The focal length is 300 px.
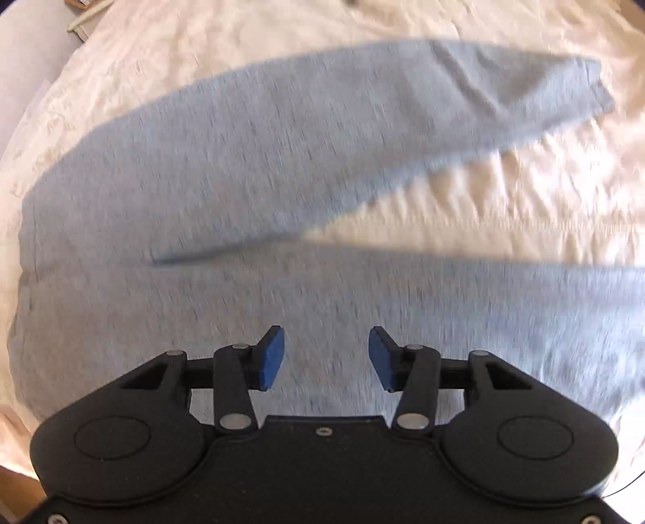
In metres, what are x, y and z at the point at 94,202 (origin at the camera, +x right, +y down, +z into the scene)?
(-0.288, -0.078, 0.286)

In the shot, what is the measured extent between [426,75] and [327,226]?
230mm

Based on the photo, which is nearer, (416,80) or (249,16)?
(416,80)

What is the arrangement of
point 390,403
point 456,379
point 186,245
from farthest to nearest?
point 186,245
point 390,403
point 456,379

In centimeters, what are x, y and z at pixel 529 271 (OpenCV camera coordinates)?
(18.6, 0.6, 22.8)

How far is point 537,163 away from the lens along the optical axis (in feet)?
0.837

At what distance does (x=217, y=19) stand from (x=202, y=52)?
113mm

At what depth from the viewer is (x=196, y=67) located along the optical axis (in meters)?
0.330

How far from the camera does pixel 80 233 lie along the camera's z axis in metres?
0.276

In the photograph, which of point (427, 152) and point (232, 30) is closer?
point (427, 152)

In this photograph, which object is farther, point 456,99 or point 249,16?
point 249,16

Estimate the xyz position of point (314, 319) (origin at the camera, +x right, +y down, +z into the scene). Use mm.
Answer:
(-9, 43, 237)

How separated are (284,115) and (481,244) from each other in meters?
0.235

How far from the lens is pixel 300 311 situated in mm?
238

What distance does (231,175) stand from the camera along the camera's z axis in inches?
10.85

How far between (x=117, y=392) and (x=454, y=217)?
266 millimetres

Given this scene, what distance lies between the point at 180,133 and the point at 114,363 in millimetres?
263

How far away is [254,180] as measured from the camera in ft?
0.890

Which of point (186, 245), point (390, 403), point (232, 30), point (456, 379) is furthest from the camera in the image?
point (232, 30)

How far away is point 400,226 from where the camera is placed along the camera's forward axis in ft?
0.825

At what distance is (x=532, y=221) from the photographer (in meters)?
0.240

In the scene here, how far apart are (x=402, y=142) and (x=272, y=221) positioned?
14.8cm

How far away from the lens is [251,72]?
31.2cm
